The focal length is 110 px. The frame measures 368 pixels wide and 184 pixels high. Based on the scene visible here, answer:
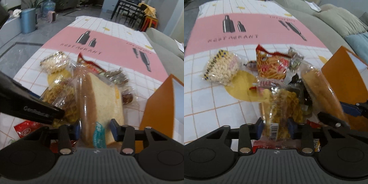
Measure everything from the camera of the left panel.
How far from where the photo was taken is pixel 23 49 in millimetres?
996

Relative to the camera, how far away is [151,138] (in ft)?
0.211

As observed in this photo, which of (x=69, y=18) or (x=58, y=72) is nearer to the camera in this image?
(x=58, y=72)

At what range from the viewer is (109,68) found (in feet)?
1.144

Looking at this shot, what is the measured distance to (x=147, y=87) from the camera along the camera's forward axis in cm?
33.1

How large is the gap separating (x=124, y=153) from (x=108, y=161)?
13mm

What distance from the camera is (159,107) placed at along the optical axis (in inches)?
7.23

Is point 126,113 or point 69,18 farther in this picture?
point 69,18

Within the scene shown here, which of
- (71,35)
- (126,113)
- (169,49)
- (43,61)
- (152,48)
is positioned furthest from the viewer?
(169,49)

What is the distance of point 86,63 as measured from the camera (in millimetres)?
243

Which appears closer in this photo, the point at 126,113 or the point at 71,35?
the point at 126,113

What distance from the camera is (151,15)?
6.005 ft

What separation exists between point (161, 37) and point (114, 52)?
79.9 centimetres

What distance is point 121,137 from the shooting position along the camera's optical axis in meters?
0.086

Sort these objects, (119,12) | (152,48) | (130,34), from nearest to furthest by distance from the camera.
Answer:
(152,48)
(130,34)
(119,12)

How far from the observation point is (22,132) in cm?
16.4

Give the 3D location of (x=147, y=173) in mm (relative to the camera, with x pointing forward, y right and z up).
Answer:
(34, 26, -39)

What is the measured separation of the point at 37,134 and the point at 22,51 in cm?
128.6

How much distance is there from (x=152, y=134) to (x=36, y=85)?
270mm

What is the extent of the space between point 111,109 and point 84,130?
0.169ft

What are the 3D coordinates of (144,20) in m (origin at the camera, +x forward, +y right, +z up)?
(2.150, 1.391, 1.957)

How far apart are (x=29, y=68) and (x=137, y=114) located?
1.114ft

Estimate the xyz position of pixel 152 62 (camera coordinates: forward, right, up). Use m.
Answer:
(0.463, 0.303, 0.154)
